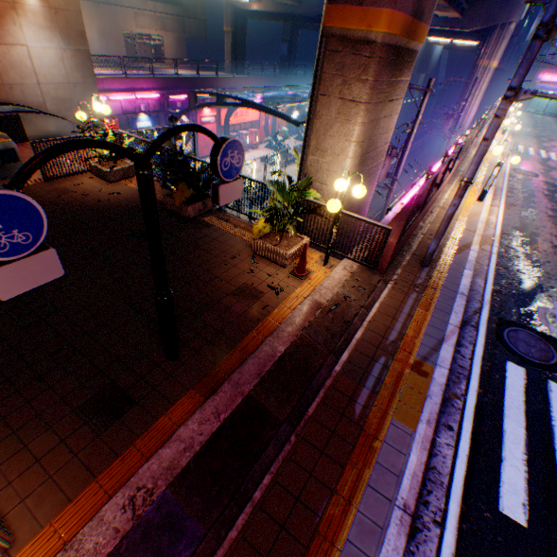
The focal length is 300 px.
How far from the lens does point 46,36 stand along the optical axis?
48.2ft

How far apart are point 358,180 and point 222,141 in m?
5.34

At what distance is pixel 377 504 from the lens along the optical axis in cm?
381

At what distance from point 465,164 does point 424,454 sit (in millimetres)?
19009

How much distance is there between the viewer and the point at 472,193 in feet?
46.1

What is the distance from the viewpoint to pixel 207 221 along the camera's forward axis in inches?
343

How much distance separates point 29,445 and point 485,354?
7.96 m

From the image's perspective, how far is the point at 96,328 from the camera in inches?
207

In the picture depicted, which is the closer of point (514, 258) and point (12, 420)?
point (12, 420)

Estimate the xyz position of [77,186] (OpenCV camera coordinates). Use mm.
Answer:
(-6390, -2896, 9557)

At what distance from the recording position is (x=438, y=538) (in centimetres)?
377

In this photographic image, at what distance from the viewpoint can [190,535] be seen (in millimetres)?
3270

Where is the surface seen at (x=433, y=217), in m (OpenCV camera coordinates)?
(5.72, -2.22, 11.30)

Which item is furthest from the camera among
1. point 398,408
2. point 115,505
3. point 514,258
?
point 514,258

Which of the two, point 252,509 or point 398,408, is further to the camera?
point 398,408

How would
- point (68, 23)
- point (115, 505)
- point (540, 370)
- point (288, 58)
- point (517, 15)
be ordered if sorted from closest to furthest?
point (115, 505) → point (540, 370) → point (68, 23) → point (517, 15) → point (288, 58)

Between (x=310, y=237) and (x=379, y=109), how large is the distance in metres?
3.42

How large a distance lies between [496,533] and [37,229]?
20.4 ft

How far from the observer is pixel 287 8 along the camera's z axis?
3468cm

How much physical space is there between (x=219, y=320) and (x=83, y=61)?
61.7ft

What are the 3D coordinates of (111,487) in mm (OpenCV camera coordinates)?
(-1947, 2433, 3445)

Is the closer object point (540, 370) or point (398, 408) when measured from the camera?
point (398, 408)

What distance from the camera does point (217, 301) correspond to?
6162 mm
